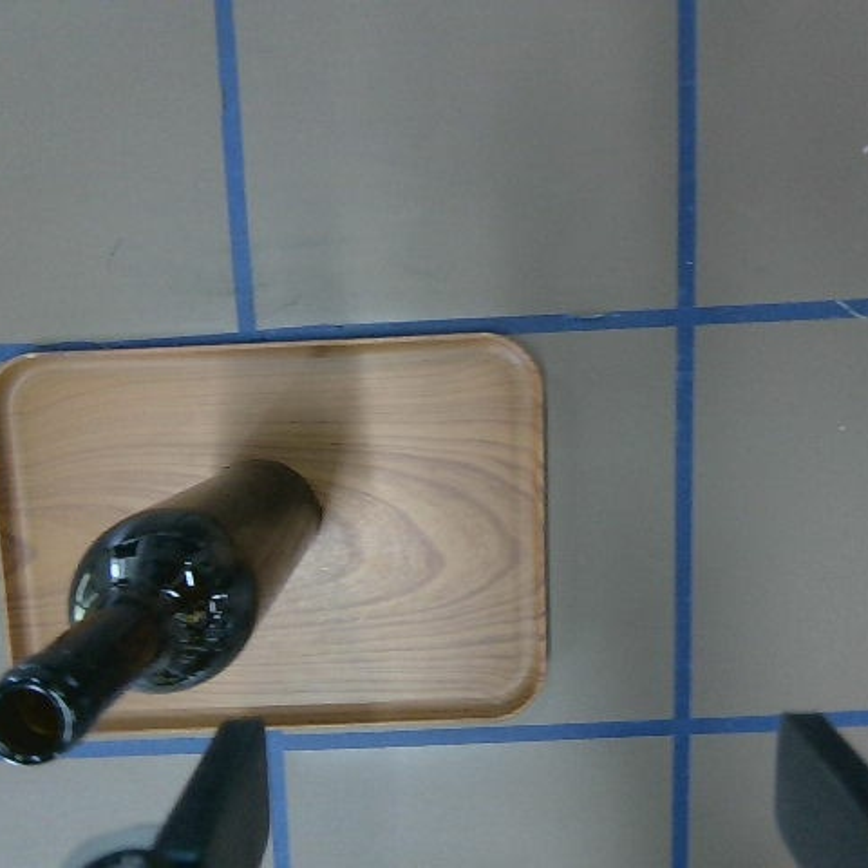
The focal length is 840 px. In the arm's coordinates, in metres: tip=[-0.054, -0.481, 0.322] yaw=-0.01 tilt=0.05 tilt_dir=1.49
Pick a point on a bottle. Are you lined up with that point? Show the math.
Bottle: pixel (170, 586)
Spot straight below the gripper: (476, 500)
Gap right in the picture ≈ -0.118 m
Gap up in the picture ≈ -0.005 m
Picture right, in the arm's axes = (cos(yaw), sin(yaw)) = (cos(-0.01), sin(-0.01)) = (1.000, -0.010)
Picture up, in the arm's axes = (-sin(yaw), cos(yaw)) = (0.010, 1.000)
Move = gap right * picture right + gap up * picture up = -0.118 * (1.000, -0.010) + (-0.005) * (0.010, 1.000) = (-0.118, -0.004) m
Target = tip + move = (-0.054, -0.481) + (-0.118, -0.004) = (-0.172, -0.485) m
Distance to move = sqrt((-0.118)^2 + (-0.004)^2) = 0.118 m
Lined up (within 0.02 m)? 0.118 >= 0.02, so no
